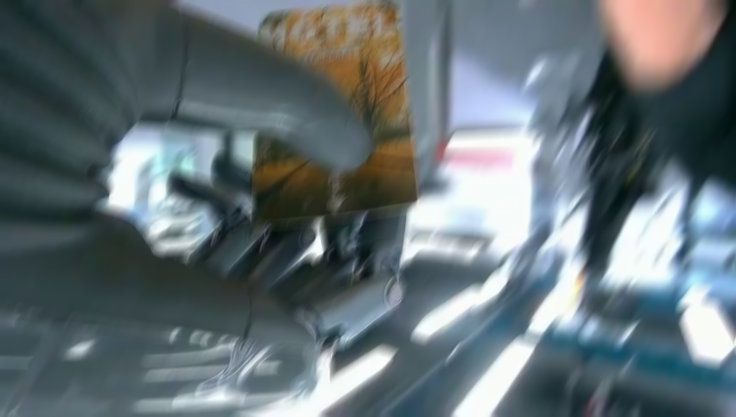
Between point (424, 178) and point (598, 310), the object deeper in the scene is point (598, 310).
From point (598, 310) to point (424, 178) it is one hundred twenty-five centimetres.
